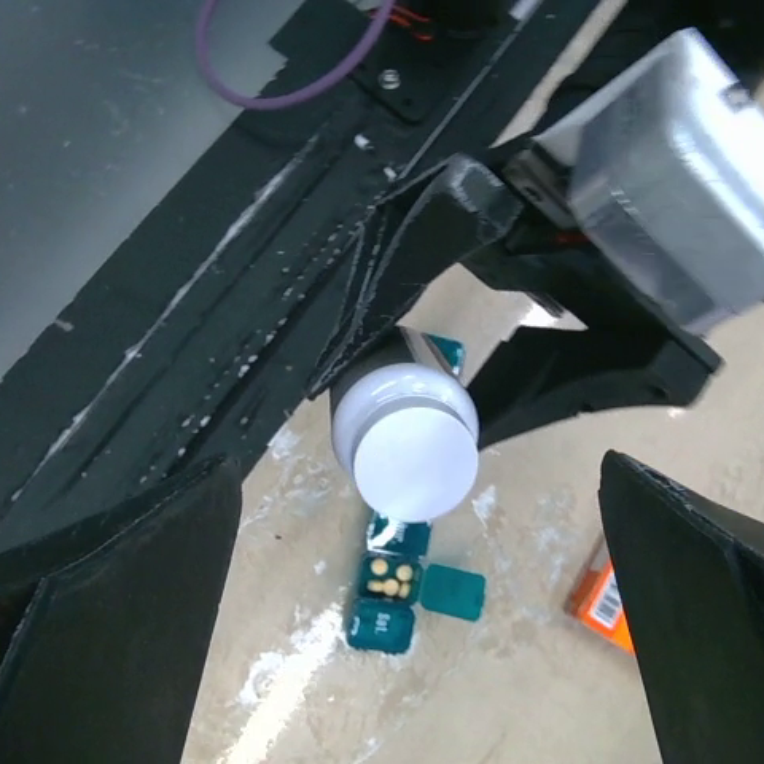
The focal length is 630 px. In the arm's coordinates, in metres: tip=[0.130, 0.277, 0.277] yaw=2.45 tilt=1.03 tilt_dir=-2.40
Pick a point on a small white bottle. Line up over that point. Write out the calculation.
Small white bottle: pixel (403, 414)
Spot straight below the gripper: (390, 469)
Error right in the image ≈ 0.004 m
Error up in the image ≈ 0.016 m
Image right, in the arm's axes = (cos(yaw), sin(yaw)) = (cos(2.45), sin(2.45)) = (-0.770, 0.638)
Image up, in the arm's axes = (-sin(yaw), cos(yaw)) = (-0.638, -0.770)
Move = error right × image right + error up × image up = 0.004 × (-0.770, 0.638) + 0.016 × (-0.638, -0.770) = (-0.013, -0.010) m
Target = tip + move = (0.130, 0.277) + (-0.013, -0.010) = (0.117, 0.267) m
Distance to move = √((-0.013)² + (-0.010)²) = 0.016 m
Already lined up (within 0.02 m)? 0.016 < 0.02, so yes
